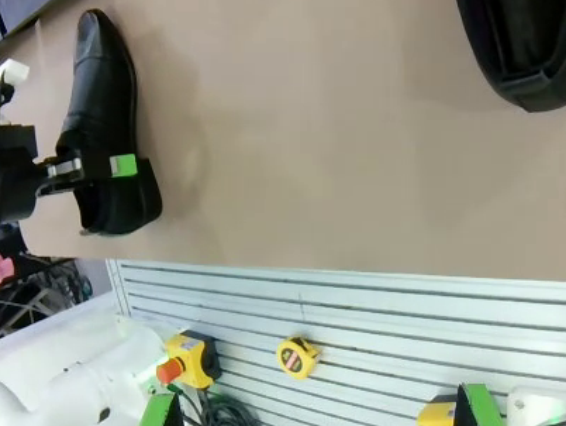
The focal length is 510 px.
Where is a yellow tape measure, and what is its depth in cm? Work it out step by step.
Pixel: (297, 356)
Opposite edges: (280, 344), (312, 368)
Span in pixels = √((312 − 280)² + (368 − 344)²) = 40 px
True span ≈ 5.9 cm
Depth = focal length × true span / span in pixels = 510 × 5.9 / 40 = 75.2 cm
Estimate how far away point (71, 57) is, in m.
0.630
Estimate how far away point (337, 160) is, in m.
0.429
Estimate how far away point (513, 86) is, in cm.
23.3
